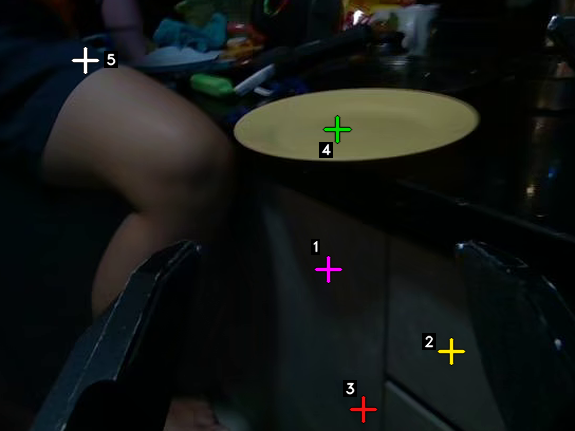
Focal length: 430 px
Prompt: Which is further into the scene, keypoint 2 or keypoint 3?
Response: keypoint 3

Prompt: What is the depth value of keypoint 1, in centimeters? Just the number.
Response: 45.1

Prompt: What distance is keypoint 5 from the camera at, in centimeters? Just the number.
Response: 49.0

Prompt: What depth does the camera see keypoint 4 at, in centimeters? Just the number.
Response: 42.0

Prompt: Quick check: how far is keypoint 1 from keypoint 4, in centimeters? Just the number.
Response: 14.5

